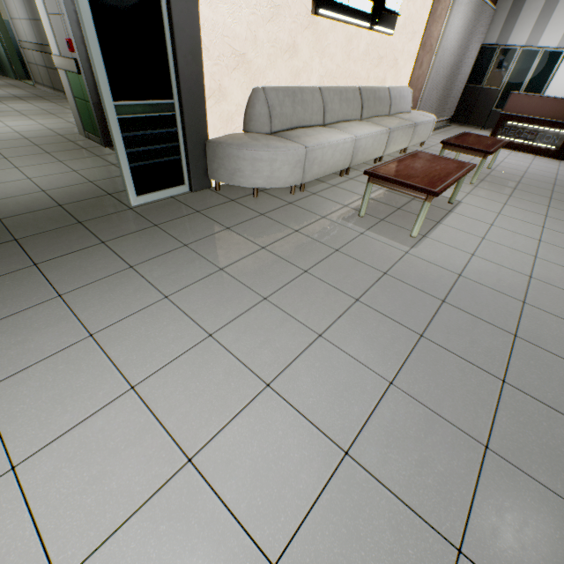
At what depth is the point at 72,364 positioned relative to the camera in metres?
1.55

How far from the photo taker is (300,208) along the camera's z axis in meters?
3.41

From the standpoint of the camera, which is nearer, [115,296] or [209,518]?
[209,518]

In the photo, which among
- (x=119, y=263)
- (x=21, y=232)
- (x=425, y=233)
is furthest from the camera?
(x=425, y=233)

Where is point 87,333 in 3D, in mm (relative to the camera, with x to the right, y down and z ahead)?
(-1185, 314, 1720)

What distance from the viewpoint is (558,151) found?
6.69 metres

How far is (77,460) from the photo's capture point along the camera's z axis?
1202 millimetres

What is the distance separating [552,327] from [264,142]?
3.16 metres

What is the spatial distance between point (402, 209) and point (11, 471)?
4.03 metres

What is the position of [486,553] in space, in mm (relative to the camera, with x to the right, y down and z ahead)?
(780, 1036, 1074)

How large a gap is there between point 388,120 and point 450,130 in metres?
5.32

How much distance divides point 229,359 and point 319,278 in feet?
3.44

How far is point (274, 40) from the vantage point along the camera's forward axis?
11.2ft

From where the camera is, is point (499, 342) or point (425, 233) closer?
point (499, 342)

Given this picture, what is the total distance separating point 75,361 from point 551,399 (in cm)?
271

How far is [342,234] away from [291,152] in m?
1.19

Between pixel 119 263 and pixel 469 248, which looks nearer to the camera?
pixel 119 263

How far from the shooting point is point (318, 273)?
7.86 feet

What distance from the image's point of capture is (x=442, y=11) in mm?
6262

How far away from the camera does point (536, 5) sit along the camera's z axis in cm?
807

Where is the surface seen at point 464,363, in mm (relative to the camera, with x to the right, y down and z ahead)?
(1152, 513, 1776)

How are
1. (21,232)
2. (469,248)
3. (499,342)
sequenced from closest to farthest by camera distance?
(499,342), (21,232), (469,248)

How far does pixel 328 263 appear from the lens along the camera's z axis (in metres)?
2.52
